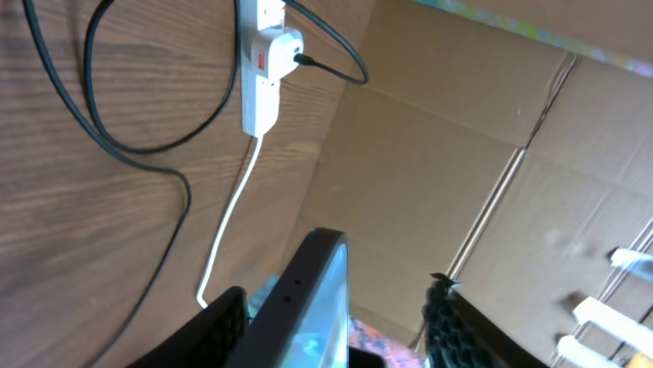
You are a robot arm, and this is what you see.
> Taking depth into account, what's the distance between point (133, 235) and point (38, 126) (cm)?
16.1
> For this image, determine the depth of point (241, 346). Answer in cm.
6.5
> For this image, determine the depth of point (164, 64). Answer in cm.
29.6
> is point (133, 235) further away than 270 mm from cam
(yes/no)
Yes.
